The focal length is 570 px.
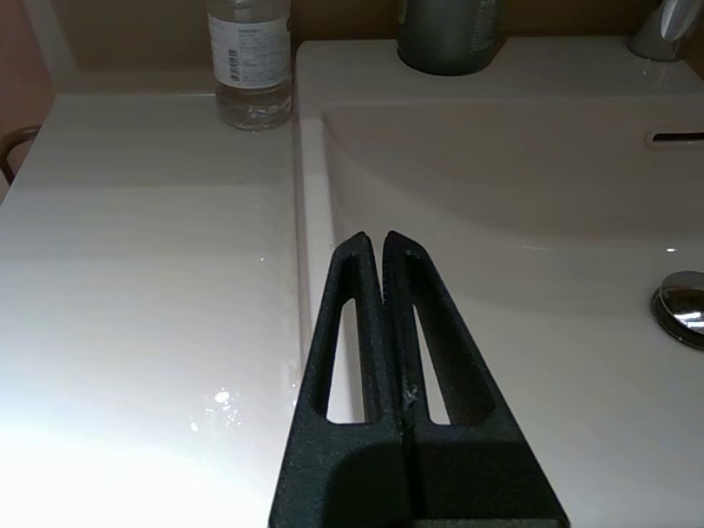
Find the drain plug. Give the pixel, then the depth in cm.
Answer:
[702, 309], 43.2 cm

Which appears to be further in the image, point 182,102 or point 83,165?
point 182,102

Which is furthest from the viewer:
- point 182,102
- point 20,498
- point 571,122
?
point 182,102

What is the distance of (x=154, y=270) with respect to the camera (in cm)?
37.1

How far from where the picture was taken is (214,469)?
277 mm

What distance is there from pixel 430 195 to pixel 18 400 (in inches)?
12.87

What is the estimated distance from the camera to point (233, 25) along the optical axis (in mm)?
428

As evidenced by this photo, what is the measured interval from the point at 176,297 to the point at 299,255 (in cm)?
8.4

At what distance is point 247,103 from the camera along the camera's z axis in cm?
47.5

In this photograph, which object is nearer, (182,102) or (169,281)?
(169,281)

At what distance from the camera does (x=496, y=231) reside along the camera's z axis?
0.48 metres

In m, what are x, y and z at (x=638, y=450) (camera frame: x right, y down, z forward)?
(0.182, 0.119, 0.361)

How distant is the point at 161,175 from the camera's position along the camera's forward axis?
44.4 centimetres

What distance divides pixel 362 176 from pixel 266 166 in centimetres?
7.9

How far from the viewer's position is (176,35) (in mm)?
491

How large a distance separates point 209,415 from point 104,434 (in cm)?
5.5

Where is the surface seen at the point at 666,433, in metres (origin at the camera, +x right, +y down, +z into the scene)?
(0.204, 0.111, 0.370)

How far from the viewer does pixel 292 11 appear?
488 millimetres
